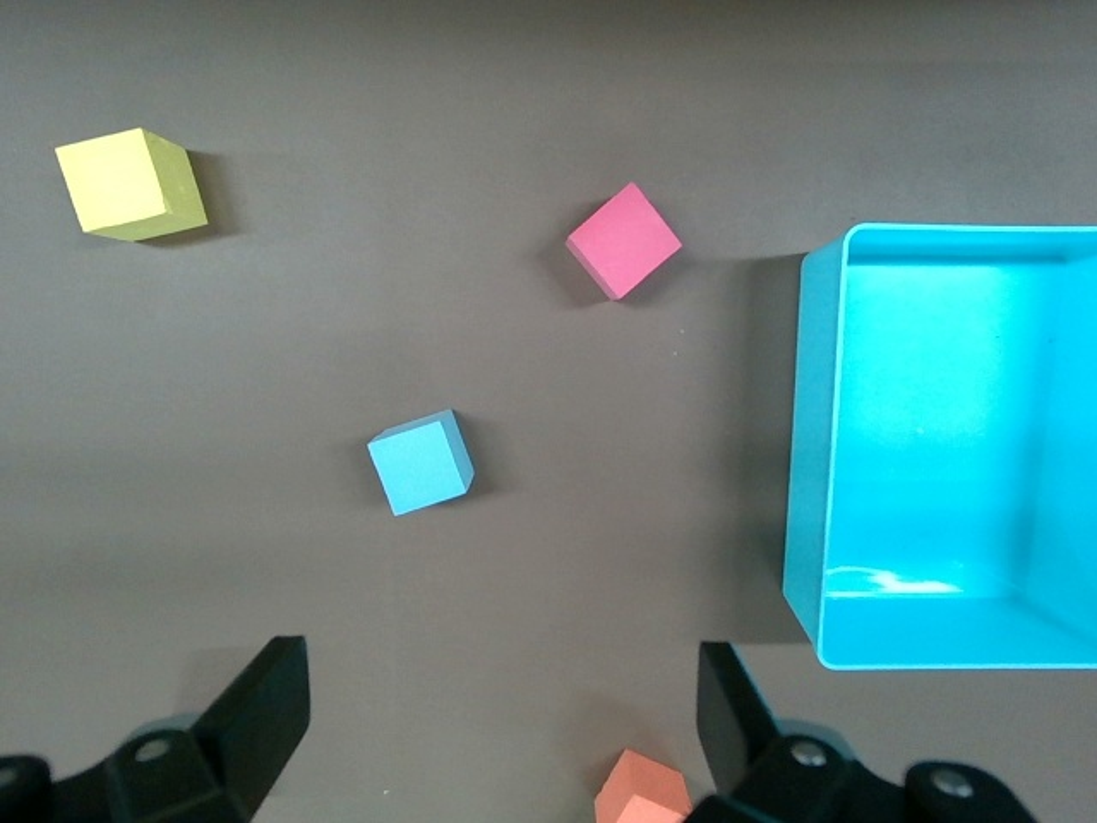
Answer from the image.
To get the yellow foam cube near [131, 184] to the horizontal middle of the wrist-camera image, which way does it need to be moved sideways? right
I need the yellow foam cube near [131, 184] at the table block near [626, 239]. Do I move it left or right in the picture? right
one word, left or right: which side of the sky-blue block near [420, 455] is the table block near [626, 239] on in the picture? right
